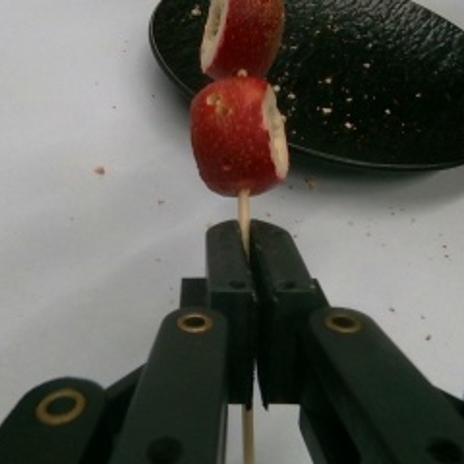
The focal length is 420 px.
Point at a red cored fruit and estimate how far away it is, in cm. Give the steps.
Location: (236, 120)
Opposite edges: (230, 79), (245, 188)
Span in the image = √((245 - 230)² + (188 - 79)²) = 110 px
Physical span ≈ 2.3 cm
Distance from the camera = focal length · physical span / span in the image = 420 · 2.3 / 110 = 8.8 cm
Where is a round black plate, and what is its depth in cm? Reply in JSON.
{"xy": [399, 97], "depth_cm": 23.7}
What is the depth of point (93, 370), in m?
0.134
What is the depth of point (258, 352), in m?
0.083
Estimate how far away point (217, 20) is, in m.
0.097
